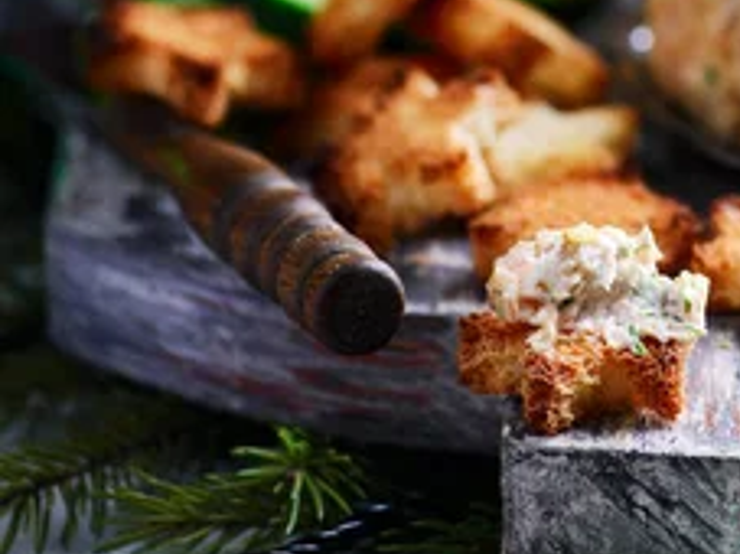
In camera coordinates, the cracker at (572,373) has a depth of 0.676 metres.
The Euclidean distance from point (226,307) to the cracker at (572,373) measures 0.108 metres.
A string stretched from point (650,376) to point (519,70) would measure 0.158 metres.
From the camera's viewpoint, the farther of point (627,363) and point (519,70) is point (519,70).
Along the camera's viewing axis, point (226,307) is 0.752 metres out.
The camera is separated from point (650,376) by 0.678 metres.
